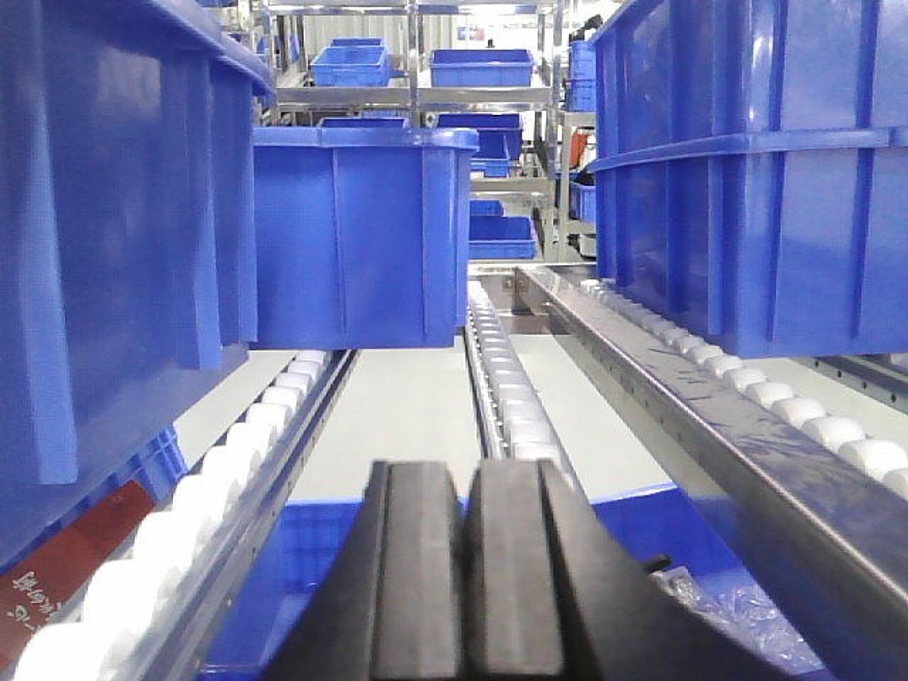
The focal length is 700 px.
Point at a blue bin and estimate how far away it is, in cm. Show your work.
Pixel: (361, 209)
Endpoints: (366, 129), (366, 346)
Apparent span = 346 − 129 = 217 px
Real span ≈ 16.9 cm
Depth = focal length × real span / apparent span = 700 × 16.9 / 217 = 54.5 cm
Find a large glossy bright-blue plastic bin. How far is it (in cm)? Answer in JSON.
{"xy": [752, 166], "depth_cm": 51.4}
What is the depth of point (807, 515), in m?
0.224
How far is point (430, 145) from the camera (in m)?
0.524
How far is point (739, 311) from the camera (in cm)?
53.8
